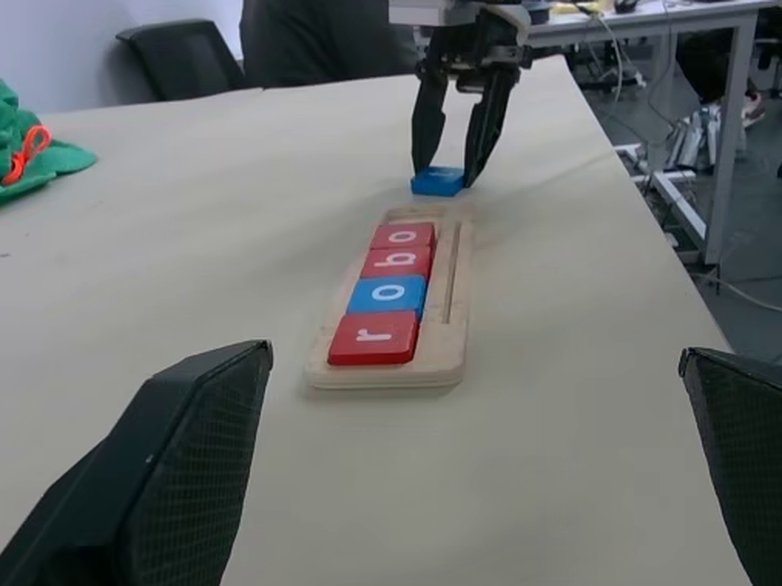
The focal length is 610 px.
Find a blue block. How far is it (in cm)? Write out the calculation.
Location: (401, 292)
Edges: (353, 291), (424, 298)
Size in the image = sqrt((424 - 353)^2 + (298 - 291)^2) = 71 px
Actual size: about 3.1 cm
Distance from the camera = focal length * actual size / size in the image = 610 * 3.1 / 71 = 26.6 cm
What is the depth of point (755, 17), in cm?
119.8
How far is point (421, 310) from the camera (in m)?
0.247
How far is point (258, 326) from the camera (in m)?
0.266
